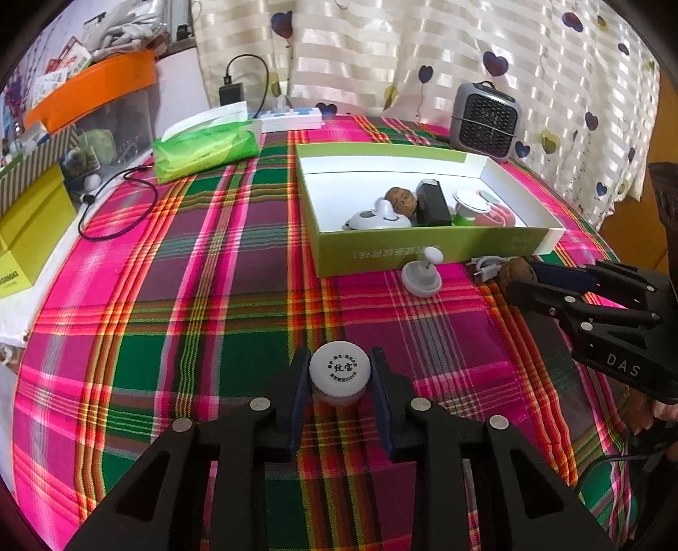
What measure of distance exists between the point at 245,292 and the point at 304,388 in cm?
8.2

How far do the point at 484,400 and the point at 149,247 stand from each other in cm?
26.5

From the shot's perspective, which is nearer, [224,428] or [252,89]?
[224,428]

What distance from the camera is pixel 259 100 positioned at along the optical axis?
1.303 ft

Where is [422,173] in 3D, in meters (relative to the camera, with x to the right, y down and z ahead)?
(0.097, -0.133, 0.272)

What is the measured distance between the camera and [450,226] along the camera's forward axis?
14.9cm

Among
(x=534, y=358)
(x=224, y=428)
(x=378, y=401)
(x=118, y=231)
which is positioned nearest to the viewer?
(x=224, y=428)

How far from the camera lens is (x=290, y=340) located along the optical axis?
0.14m

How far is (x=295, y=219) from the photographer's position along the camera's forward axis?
0.665 ft

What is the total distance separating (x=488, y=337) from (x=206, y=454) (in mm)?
159

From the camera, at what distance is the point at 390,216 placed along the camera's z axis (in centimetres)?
17.0

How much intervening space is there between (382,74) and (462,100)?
186 millimetres

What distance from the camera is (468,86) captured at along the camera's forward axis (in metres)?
0.28

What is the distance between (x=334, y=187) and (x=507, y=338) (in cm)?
19.5

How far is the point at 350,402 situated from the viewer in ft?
0.35

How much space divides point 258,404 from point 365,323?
3.21 inches

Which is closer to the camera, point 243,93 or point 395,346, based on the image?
point 395,346

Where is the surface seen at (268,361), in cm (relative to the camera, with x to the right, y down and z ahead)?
(-3.7, 3.8, 12.7)

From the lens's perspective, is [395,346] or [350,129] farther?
[350,129]

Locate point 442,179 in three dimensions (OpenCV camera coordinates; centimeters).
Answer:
(12.1, -12.7, 27.0)

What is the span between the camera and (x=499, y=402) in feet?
0.38

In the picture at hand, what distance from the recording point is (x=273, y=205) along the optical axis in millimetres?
215

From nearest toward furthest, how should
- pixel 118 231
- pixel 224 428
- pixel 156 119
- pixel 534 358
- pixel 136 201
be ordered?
pixel 224 428 → pixel 534 358 → pixel 118 231 → pixel 136 201 → pixel 156 119
